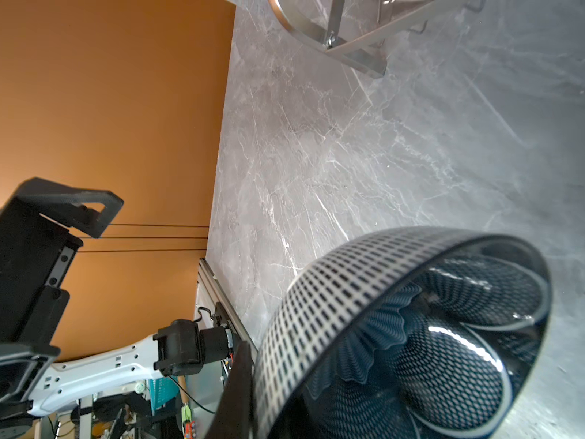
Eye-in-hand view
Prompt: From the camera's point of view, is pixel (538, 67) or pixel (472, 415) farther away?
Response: pixel (538, 67)

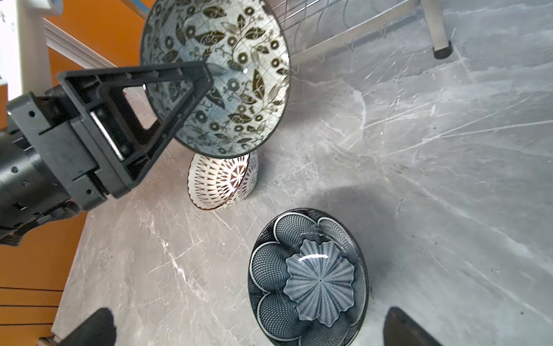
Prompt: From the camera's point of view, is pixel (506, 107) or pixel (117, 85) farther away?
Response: pixel (506, 107)

